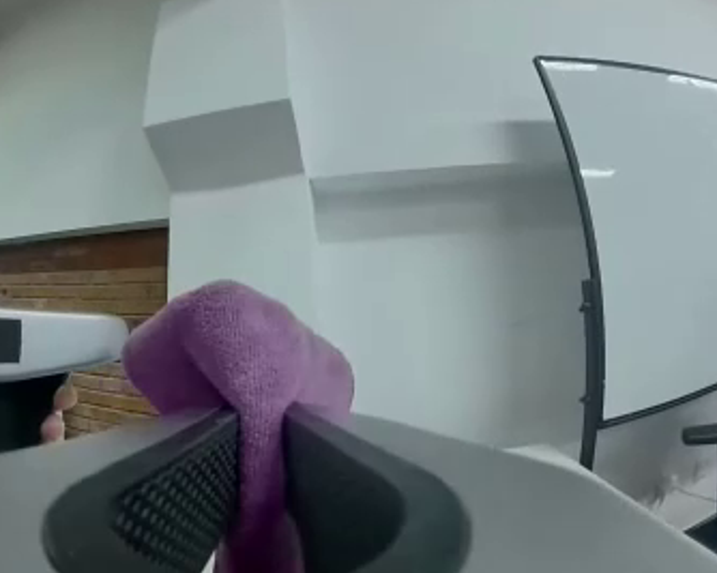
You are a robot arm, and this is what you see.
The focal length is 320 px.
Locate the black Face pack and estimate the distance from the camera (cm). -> No black Face pack in view, so I can't say.
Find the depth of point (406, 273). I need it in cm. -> 99.0 cm
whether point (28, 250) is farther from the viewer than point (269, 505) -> yes
